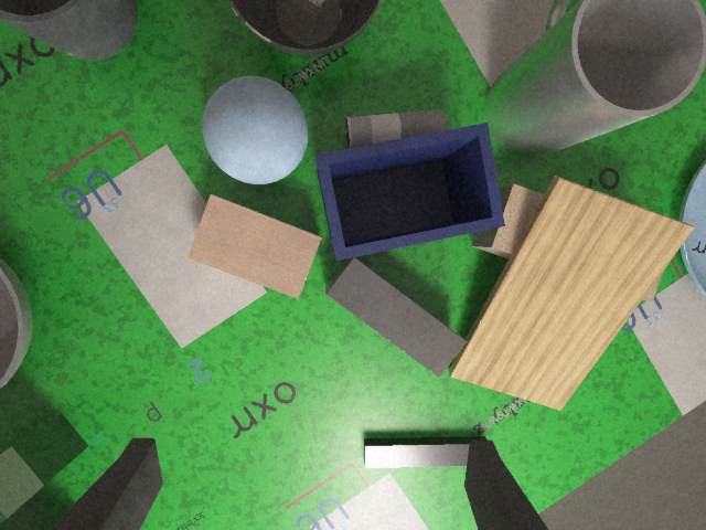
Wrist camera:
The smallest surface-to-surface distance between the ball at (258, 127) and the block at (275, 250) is 1.5 centimetres.
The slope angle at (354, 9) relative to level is 57°.
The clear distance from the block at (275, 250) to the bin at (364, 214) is 0.6 centimetres.
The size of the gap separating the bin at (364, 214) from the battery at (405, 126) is 0.7 centimetres.
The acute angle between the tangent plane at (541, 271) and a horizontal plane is 22°.
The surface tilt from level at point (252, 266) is 0°.
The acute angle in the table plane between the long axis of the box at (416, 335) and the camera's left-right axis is 37°.
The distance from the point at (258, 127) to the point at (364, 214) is 10.3 centimetres.
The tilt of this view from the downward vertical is 6°.
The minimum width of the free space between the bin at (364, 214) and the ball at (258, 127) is 1.2 centimetres.
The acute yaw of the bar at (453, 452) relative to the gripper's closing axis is 0°.
